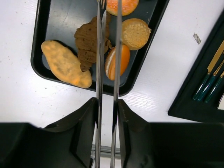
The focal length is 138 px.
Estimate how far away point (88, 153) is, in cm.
10.2
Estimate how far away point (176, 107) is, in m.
0.399
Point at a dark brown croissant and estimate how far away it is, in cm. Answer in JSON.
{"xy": [87, 44], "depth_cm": 25.6}
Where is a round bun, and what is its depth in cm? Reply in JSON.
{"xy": [136, 33], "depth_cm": 27.7}
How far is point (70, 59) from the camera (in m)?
0.289
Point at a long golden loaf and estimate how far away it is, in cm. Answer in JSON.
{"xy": [66, 65], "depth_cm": 28.7}
